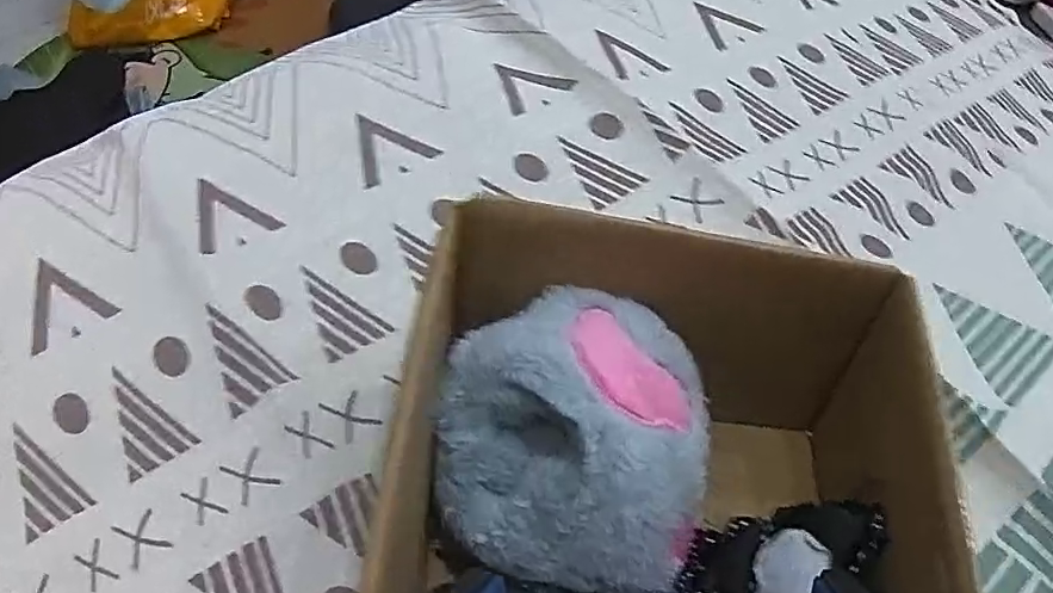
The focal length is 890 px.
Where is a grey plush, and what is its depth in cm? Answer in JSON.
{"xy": [553, 488], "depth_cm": 24.8}
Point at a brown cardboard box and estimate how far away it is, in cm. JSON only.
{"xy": [812, 348], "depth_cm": 31.1}
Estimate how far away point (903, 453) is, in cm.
26.8
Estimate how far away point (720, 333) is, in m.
0.306
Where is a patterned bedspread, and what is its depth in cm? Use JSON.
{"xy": [90, 418], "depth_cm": 27.7}
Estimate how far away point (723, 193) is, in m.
0.399
